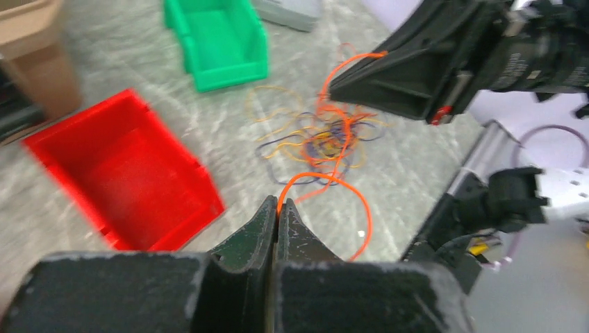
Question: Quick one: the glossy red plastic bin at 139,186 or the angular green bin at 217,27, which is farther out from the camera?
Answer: When the angular green bin at 217,27 and the glossy red plastic bin at 139,186 are compared by camera distance, the farther is the angular green bin.

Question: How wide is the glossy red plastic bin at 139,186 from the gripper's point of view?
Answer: The estimated width of the glossy red plastic bin at 139,186 is 11.6 cm.

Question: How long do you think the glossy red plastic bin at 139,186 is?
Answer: The true length of the glossy red plastic bin at 139,186, not its pixel size, is 18.2 cm.

